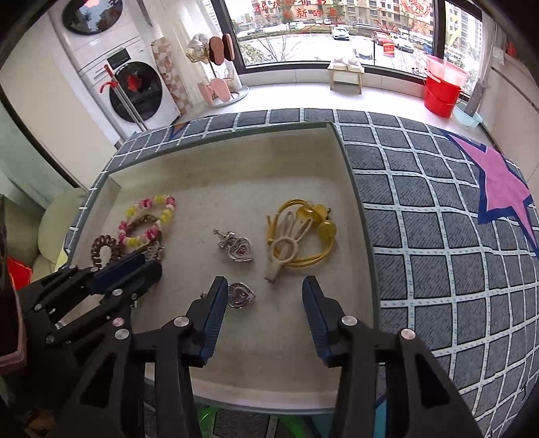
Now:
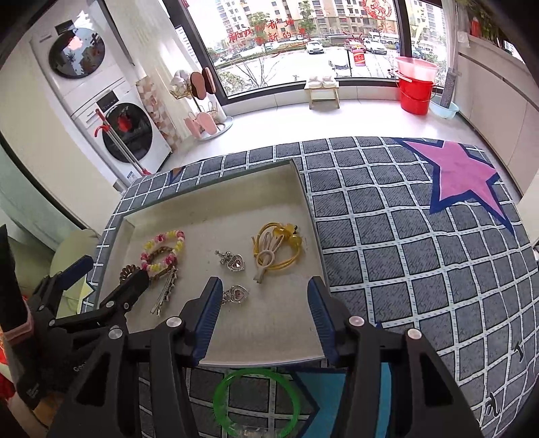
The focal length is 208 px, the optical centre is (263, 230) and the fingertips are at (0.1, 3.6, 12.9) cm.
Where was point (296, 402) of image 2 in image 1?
out of view
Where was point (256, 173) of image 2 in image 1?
[278, 132]
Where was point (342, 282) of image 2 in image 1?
[382, 295]
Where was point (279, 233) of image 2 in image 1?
[305, 216]
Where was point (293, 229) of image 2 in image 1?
[326, 213]
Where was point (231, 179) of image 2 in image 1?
[246, 136]
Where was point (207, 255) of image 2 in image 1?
[201, 232]
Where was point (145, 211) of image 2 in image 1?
[134, 169]
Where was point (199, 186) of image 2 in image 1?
[204, 141]
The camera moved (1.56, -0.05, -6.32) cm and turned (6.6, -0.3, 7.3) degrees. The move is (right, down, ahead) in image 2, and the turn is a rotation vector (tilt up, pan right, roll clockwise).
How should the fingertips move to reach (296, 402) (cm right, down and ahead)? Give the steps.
In image 1: out of view, so can't triangulate
Depth by eye ≈ 12.4 cm
Right of the camera ≈ 2.7 cm
Down from the camera ≈ 14.0 cm
From the fingertips = (right, down, depth) − fingertips = (2.7, 14.0, 12.4) − (0.1, 3.6, 12.9) = (2.6, 10.4, -0.5) cm
Between the fingers? no
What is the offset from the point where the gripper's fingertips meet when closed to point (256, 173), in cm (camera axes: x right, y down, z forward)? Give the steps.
In image 1: (278, 132)
Lens distortion: too large to triangulate
Depth by eye ≈ 24.9 cm
Right of the camera ≈ -0.9 cm
Down from the camera ≈ -7.0 cm
From the fingertips = (right, down, depth) − fingertips = (-0.9, -7.0, 24.9) − (0.1, 3.6, 12.9) = (-1.0, -10.6, 12.0) cm
Between the fingers? no
